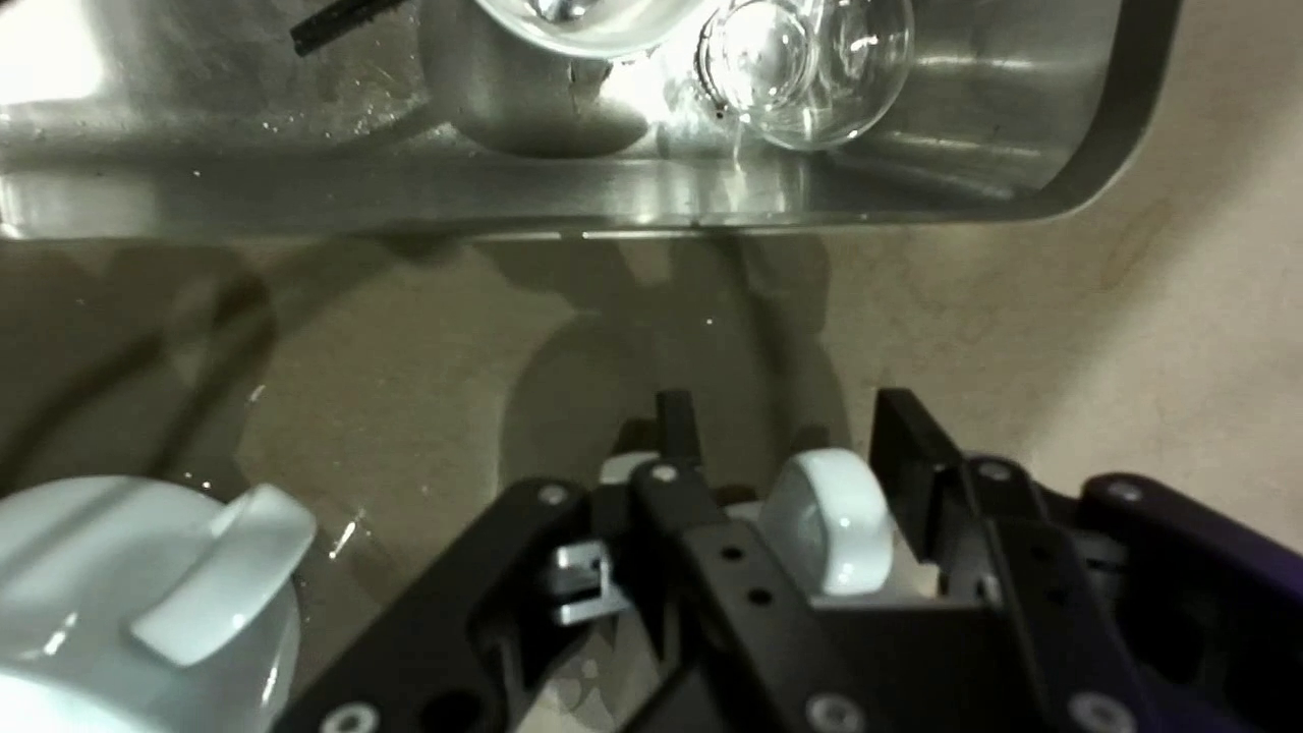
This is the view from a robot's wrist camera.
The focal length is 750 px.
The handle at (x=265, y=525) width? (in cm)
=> 1.3 cm
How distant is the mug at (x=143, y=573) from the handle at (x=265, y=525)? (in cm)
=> 3.3 cm
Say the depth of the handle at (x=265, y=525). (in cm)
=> 13.2 cm
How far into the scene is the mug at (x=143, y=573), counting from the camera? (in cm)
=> 14.2 cm
